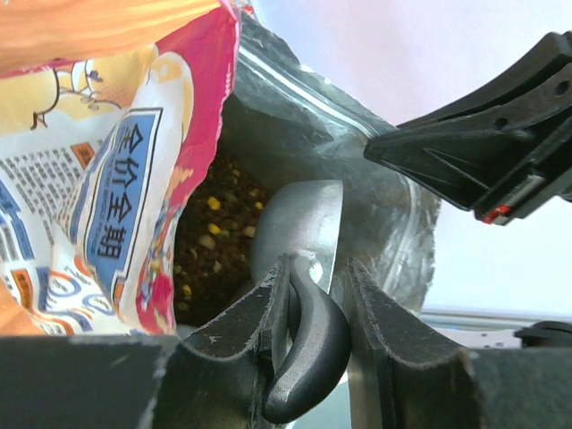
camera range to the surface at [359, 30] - 0.625m
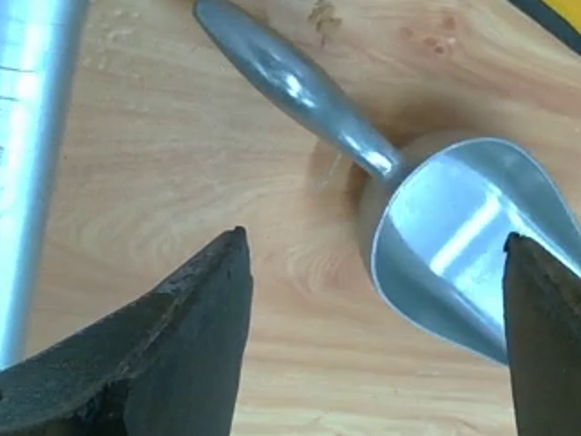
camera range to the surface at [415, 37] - 0.301m
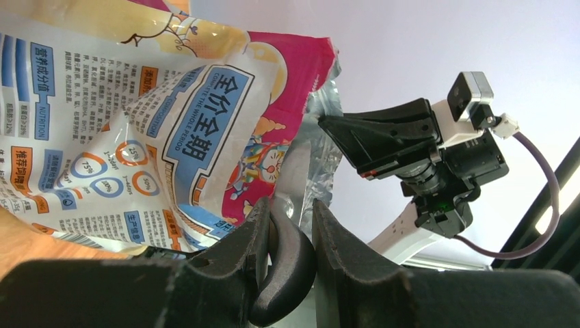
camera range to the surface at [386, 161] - 0.333m
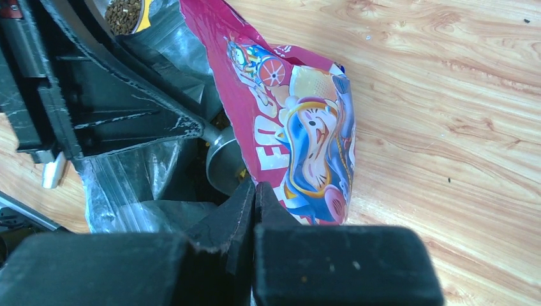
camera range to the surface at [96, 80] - 0.154m
